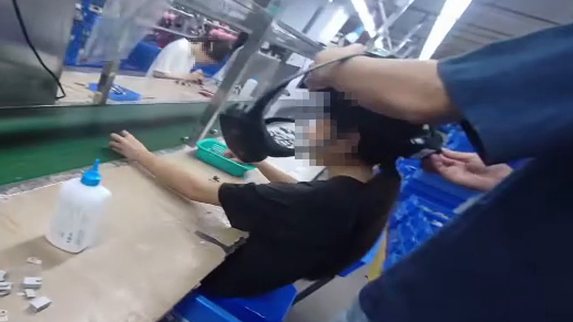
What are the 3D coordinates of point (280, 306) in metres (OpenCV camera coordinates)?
(0.014, 0.541, 1.003)

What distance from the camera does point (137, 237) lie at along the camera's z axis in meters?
0.60

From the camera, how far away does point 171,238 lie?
650 millimetres

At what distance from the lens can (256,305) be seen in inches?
37.27

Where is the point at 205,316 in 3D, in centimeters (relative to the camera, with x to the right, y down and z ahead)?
(-14.2, 42.9, 69.3)

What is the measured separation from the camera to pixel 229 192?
818 mm

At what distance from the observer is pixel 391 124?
0.90 m

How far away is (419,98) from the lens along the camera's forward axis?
0.59m

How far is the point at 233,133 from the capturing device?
0.69 m

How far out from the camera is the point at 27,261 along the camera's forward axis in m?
0.40

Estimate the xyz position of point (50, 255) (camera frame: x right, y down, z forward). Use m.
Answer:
(-0.343, 0.172, 0.446)

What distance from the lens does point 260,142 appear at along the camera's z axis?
71.0 centimetres
